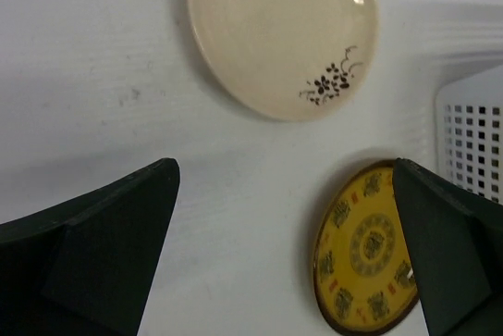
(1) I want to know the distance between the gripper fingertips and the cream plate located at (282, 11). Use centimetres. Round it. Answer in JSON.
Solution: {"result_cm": 14}
